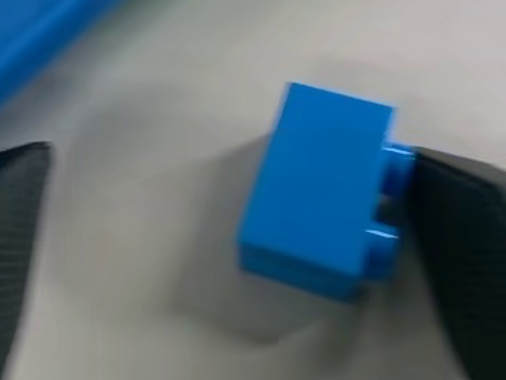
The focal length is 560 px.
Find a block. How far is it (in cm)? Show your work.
Location: (319, 188)
Edge pixels: (304, 289), (353, 97)
Size in pixels = sqrt((353 - 304)^2 + (289 - 97)^2) = 198 px
Actual size: about 3.3 cm
Depth = focal length * actual size / size in pixels = 560 * 3.3 / 198 = 9.3 cm
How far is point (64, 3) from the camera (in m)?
0.082
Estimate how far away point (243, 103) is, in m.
0.115
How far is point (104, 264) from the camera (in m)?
0.100
